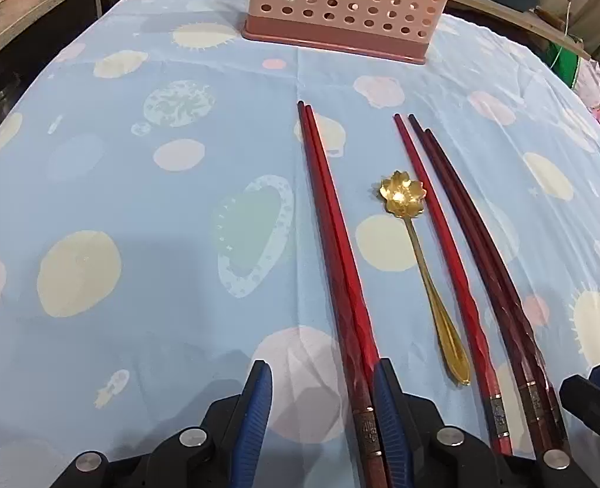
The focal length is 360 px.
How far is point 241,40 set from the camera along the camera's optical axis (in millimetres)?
292

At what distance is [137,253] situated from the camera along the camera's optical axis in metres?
0.16

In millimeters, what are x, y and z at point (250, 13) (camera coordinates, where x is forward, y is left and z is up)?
(281, 47, 212)

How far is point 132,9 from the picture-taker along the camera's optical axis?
0.34 meters

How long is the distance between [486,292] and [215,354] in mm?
139

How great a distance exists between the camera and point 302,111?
9.14 inches

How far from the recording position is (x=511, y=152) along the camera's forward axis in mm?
249

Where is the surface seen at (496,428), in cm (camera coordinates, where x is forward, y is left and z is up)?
(12.4, -8.5, -7.9)

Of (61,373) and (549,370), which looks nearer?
(61,373)

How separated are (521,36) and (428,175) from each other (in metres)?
0.82

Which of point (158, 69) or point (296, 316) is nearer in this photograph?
point (296, 316)

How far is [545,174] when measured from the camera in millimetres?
243

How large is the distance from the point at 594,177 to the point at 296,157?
294 mm

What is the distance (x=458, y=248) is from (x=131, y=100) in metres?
0.24

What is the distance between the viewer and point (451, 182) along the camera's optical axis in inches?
8.37

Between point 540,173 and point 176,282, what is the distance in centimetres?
27.4

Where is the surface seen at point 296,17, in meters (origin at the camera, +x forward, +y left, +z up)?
(0.282, 0.006, 0.206)

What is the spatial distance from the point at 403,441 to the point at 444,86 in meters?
0.31

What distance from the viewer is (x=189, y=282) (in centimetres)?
15.4

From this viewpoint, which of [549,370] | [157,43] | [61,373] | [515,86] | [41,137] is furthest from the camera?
[515,86]

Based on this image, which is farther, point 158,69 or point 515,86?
point 515,86

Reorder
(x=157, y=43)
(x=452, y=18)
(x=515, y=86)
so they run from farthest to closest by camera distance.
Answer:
(x=452, y=18) > (x=515, y=86) > (x=157, y=43)

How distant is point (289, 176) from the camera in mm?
198
